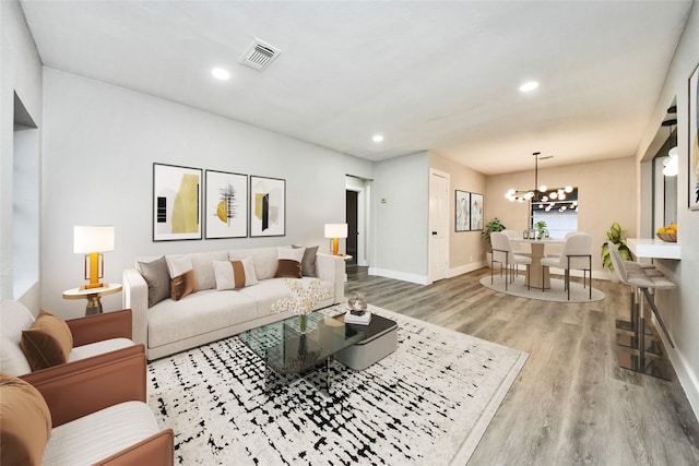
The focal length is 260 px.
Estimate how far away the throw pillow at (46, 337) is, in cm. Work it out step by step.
Edges: (42, 310), (42, 369)
Physical size: about 29.0 cm
Size in the image = 369 - 310 = 59 px
Depth = focal length * physical size / size in the image = 260 * 29.0 / 59 = 127.8 cm
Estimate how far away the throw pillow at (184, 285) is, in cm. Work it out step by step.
Edges: (193, 269), (172, 299)
Physical size: about 37.8 cm
Size in the image = sqrt((193 - 172)^2 + (299 - 269)^2) = 37 px
Depth = focal length * physical size / size in the image = 260 * 37.8 / 37 = 265.6 cm
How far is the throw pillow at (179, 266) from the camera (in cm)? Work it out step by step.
Edges: (167, 268), (192, 262)
Physical size: about 27.5 cm
Size in the image = sqrt((192 - 167)^2 + (268 - 262)^2) = 26 px
Depth = focal length * physical size / size in the image = 260 * 27.5 / 26 = 275.0 cm
